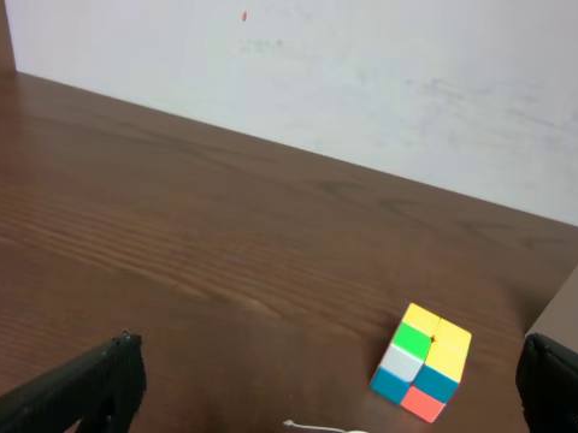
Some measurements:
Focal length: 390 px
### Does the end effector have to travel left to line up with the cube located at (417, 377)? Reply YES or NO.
NO

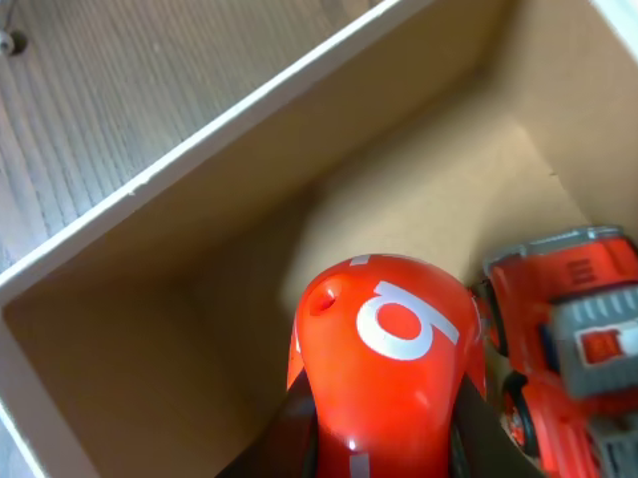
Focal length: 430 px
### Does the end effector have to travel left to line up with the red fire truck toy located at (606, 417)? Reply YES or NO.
NO

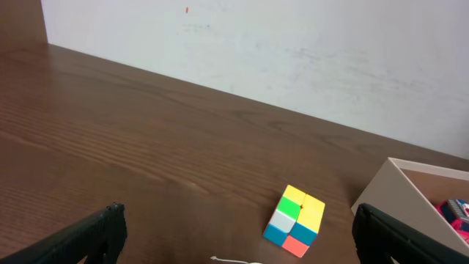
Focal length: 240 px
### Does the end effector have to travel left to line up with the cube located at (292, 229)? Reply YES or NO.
NO

